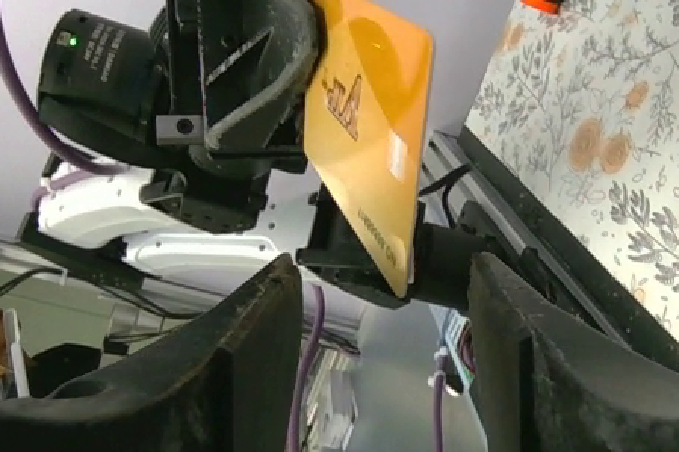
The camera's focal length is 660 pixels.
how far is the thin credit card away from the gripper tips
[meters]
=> 0.042 meters
